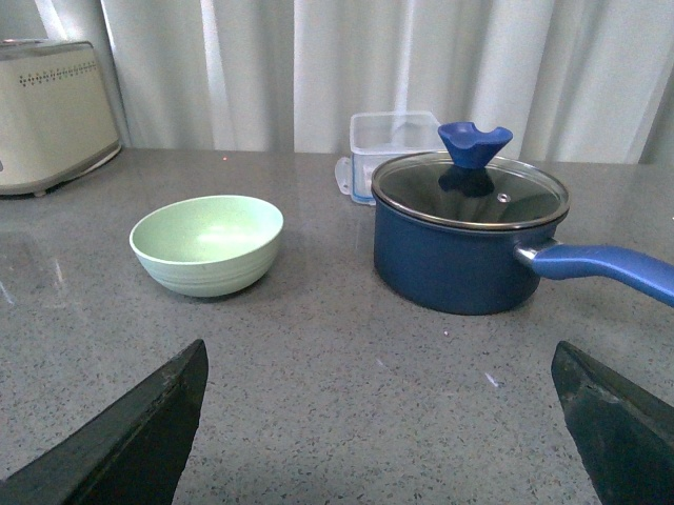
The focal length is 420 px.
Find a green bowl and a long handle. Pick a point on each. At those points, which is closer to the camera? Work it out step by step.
Green bowl: pixel (207, 245), depth ~ 43.1 cm
Long handle: pixel (606, 268), depth ~ 25.7 cm
Depths: 25.7 < 43.1
Closer to the camera: long handle
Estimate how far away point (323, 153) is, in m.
0.745
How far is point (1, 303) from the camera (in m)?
0.372
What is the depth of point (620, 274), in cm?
25.0
